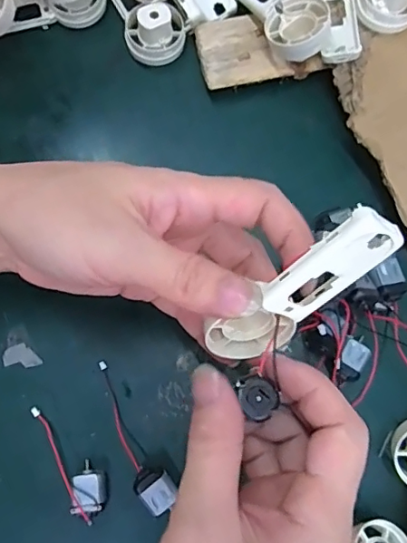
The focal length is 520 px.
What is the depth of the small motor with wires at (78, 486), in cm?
29.7
